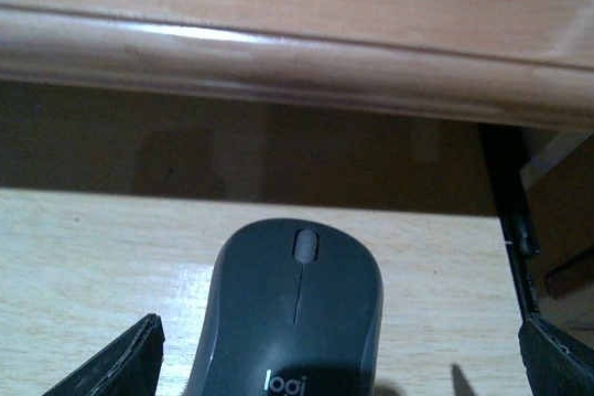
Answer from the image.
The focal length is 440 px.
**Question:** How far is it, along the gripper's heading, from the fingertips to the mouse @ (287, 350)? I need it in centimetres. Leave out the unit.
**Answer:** 0.8

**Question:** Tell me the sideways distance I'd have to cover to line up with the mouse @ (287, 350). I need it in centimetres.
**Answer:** 1.2 to the left

